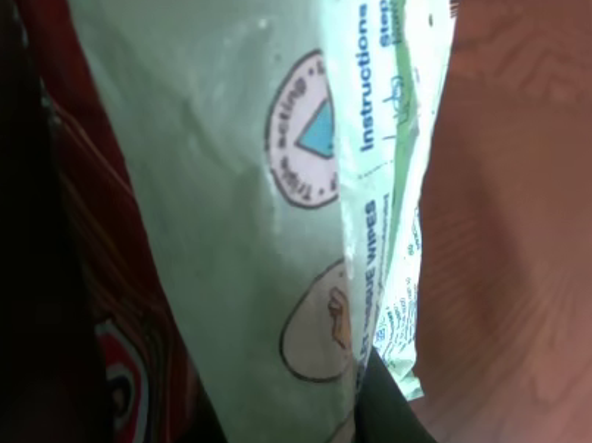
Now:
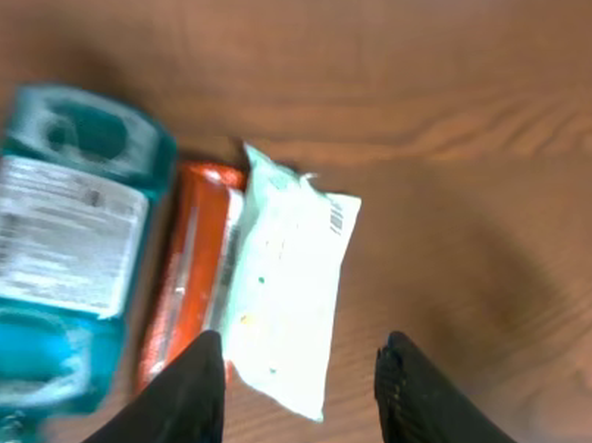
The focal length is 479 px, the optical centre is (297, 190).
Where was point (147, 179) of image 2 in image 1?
out of view
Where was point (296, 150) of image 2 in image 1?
out of view
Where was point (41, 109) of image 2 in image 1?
out of view
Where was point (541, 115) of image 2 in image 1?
[527, 41]
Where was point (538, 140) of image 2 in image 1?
[523, 73]
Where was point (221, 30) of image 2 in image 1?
out of view
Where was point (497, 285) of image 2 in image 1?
[483, 269]
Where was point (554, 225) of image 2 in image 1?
[528, 188]
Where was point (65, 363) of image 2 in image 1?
out of view
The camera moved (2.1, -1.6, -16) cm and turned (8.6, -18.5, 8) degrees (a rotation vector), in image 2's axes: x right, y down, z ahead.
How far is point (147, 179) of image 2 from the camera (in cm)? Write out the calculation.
In image 1: out of view, so can't triangulate
Estimated depth ~ 20.7 cm
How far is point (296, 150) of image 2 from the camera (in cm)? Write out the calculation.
In image 1: out of view, so can't triangulate
Estimated depth ~ 29.1 cm
